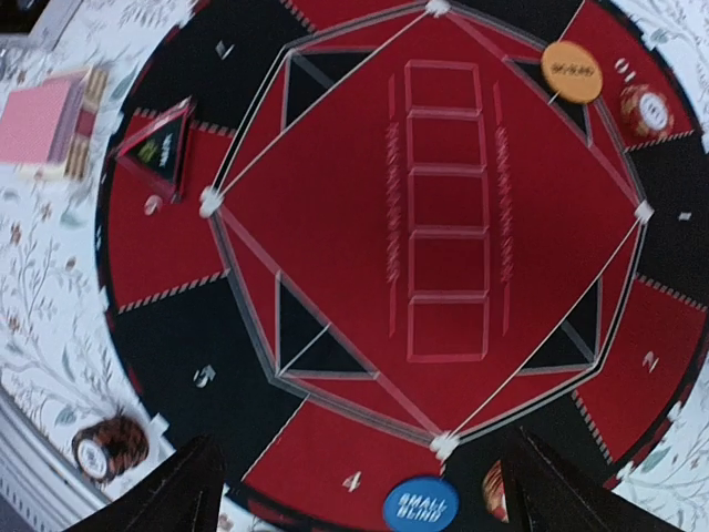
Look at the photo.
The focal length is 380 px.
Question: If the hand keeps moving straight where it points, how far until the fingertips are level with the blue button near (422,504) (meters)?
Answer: ~0.058 m

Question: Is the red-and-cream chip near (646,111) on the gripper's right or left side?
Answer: Right

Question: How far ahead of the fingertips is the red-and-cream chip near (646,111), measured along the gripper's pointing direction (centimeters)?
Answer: ~15.7 cm

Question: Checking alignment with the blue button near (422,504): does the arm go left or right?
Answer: Right

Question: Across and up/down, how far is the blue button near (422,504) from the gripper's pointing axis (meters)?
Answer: 0.041 m to the right / 0.139 m down

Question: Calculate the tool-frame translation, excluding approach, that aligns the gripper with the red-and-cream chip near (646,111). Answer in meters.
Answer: 0.200 m to the right / 0.100 m up

